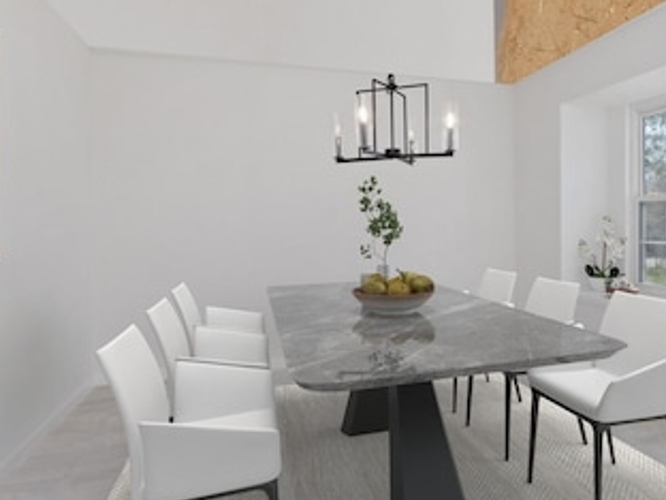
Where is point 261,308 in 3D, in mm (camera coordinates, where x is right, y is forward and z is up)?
(-524, 4708, -471)

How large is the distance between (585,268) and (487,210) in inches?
44.3

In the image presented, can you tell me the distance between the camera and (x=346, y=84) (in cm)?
464

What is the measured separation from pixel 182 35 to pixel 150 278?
2.55 metres

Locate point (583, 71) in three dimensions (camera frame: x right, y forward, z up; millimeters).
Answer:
(1952, 3855, 1384)

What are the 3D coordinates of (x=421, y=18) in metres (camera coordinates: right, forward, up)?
(0.83, 4.75, 2.09)

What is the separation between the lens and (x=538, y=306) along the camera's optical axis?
10.3 feet

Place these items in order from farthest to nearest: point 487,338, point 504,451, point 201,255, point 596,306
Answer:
1. point 201,255
2. point 596,306
3. point 504,451
4. point 487,338

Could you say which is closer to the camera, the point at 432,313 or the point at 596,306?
the point at 432,313

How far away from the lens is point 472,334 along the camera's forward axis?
218cm

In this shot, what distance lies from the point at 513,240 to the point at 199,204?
9.16 feet

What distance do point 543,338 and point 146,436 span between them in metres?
1.37

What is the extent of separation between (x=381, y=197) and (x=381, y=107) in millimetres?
924

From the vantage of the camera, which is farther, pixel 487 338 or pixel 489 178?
pixel 489 178

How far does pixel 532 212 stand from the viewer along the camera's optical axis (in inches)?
184

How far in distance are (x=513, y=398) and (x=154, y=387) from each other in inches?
94.4

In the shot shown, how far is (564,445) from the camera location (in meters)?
2.77

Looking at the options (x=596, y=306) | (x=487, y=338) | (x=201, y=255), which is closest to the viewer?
(x=487, y=338)

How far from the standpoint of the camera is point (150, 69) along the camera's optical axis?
14.6 feet

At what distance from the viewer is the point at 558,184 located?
426 centimetres

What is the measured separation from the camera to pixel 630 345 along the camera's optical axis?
238cm

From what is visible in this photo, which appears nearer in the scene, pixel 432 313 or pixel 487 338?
pixel 487 338

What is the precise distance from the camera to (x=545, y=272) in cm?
451
